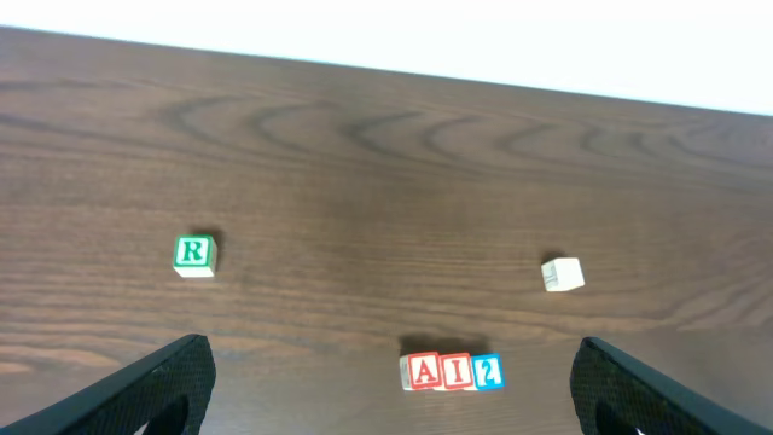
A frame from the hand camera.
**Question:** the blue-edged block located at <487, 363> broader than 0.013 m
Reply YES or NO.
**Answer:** YES

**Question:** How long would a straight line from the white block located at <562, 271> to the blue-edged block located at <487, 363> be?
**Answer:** 13.7 cm

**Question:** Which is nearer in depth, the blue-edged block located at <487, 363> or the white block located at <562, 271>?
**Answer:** The blue-edged block is nearer.

